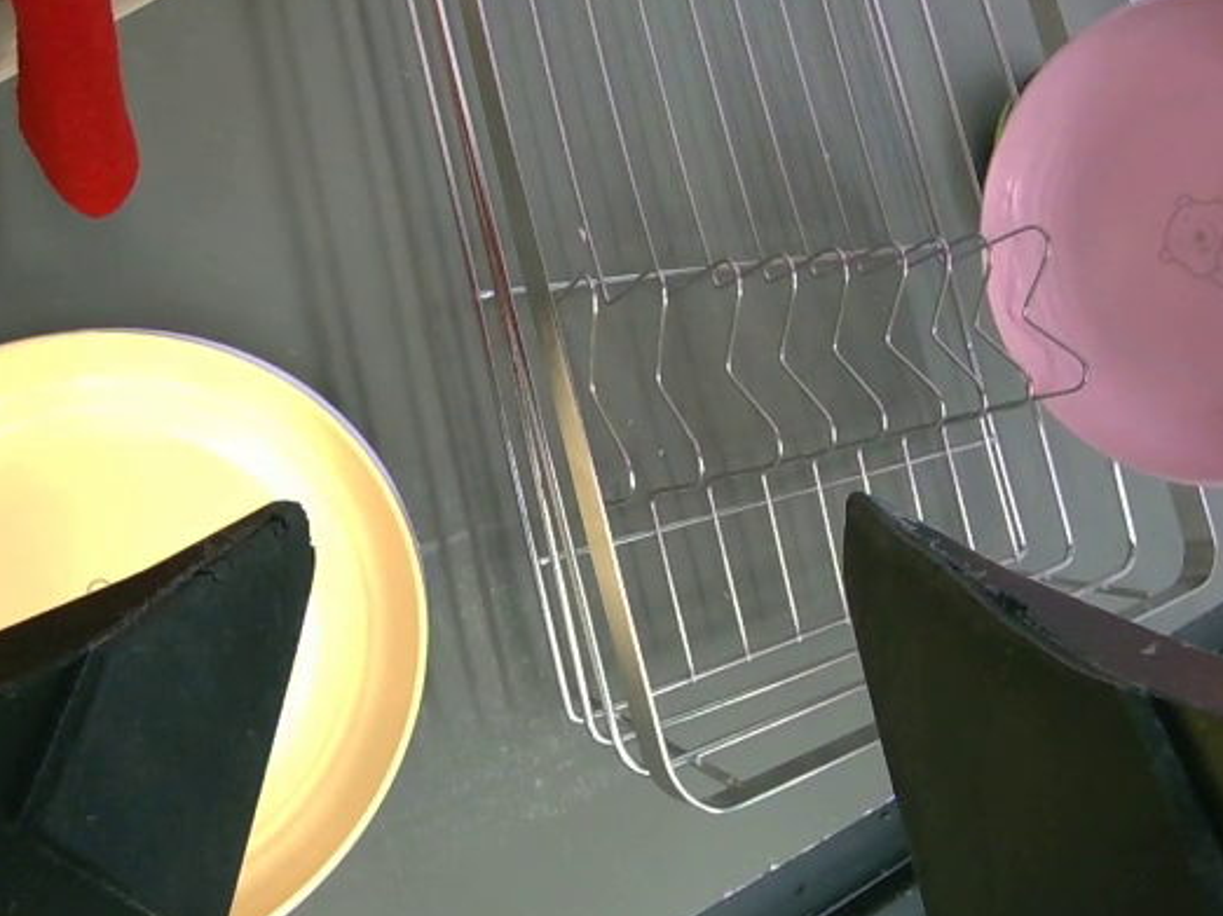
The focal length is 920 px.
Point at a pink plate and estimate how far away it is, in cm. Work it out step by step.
Position in the image: (1151, 153)
Opposite edges: (1144, 1), (1144, 469)
Span in the image = 469 - 1 = 468 px
Real span ≈ 19.4 cm
Distance from the camera = focal length · real span / span in the image = 920 · 19.4 / 468 = 38.1 cm
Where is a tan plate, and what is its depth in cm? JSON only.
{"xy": [31, 472], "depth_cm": 29.9}
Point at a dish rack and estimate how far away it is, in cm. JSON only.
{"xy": [713, 130], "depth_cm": 47.2}
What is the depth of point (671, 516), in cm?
41.8
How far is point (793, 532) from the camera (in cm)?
44.7
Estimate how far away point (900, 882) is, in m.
0.442
